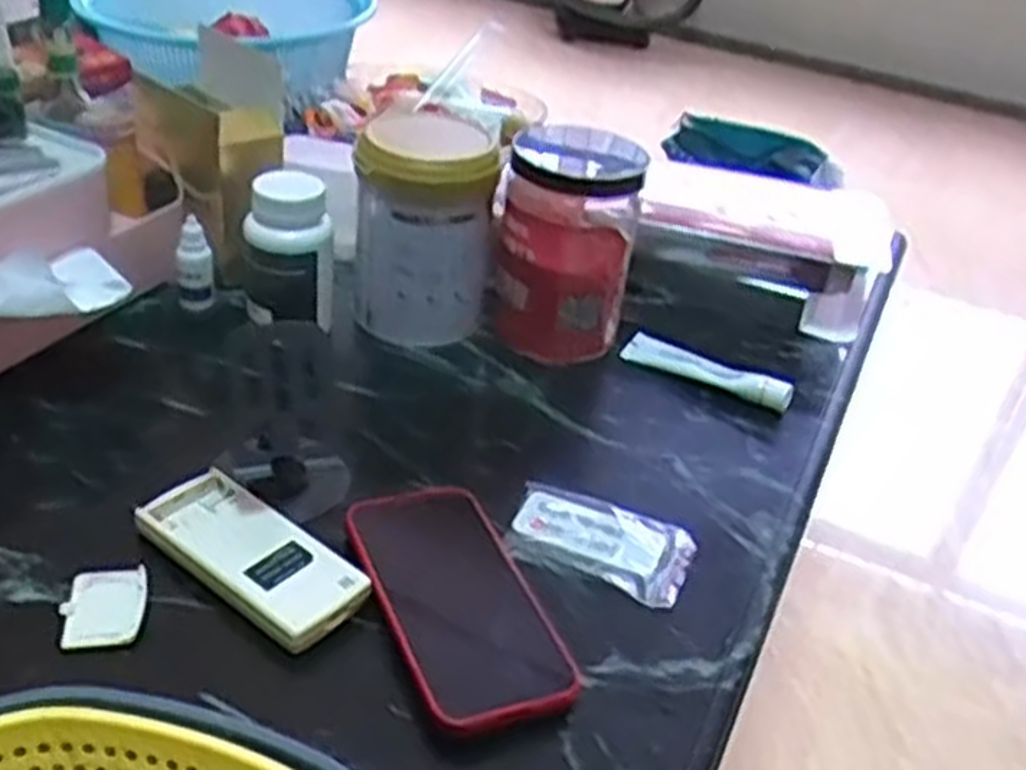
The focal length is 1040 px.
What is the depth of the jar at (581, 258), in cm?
76.2
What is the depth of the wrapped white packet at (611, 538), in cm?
60.7
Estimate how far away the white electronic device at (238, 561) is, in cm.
56.1
